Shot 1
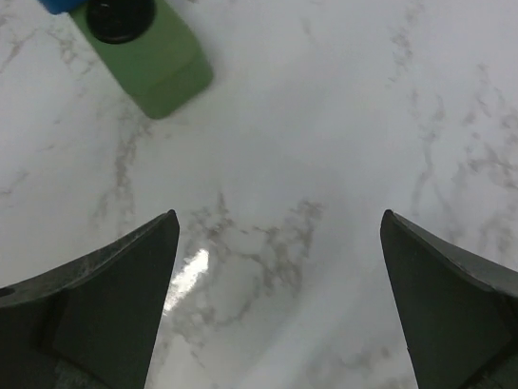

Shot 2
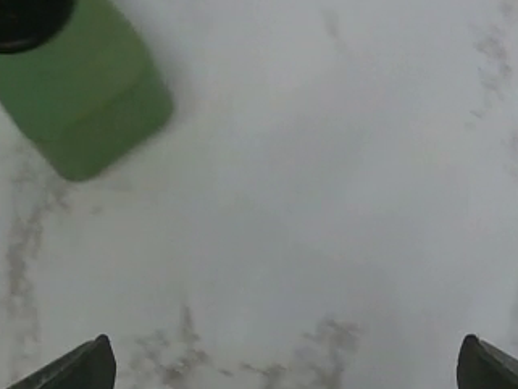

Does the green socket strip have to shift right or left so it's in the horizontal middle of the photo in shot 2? Right
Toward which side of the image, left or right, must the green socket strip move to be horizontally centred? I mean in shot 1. Right
